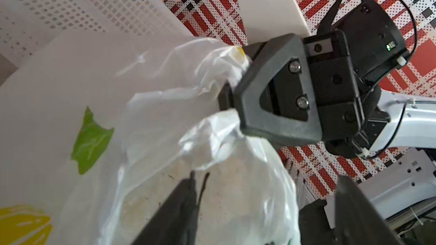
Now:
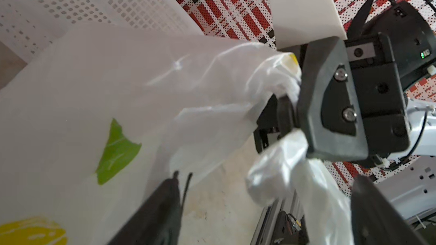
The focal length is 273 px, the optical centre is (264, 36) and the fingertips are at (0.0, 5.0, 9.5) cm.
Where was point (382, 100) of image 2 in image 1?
[336, 90]
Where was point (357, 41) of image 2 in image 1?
[318, 38]
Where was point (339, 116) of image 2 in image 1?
[293, 104]
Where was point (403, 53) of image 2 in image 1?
[369, 47]
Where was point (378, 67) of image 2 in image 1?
[332, 60]
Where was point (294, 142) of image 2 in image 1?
[225, 118]
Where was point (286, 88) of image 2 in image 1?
[229, 75]
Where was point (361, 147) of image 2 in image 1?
[312, 131]
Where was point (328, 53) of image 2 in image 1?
[280, 47]
